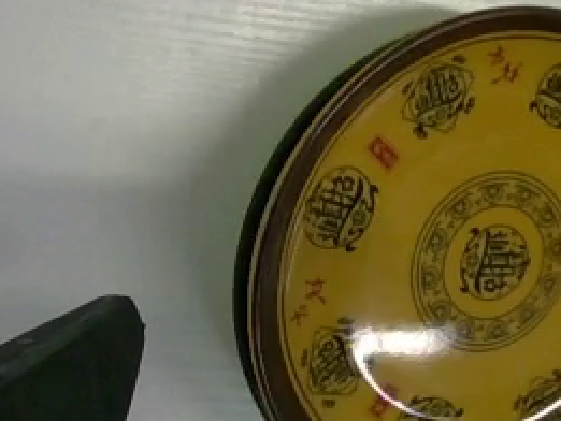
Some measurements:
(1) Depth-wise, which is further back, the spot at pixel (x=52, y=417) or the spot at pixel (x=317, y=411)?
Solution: The spot at pixel (x=317, y=411)
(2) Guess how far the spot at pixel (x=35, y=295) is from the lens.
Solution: ~23.4 cm
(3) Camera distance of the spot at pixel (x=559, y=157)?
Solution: ~23.8 cm
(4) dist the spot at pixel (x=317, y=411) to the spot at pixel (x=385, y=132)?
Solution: ~7.8 cm
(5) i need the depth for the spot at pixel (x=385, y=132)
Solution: ~22.0 cm
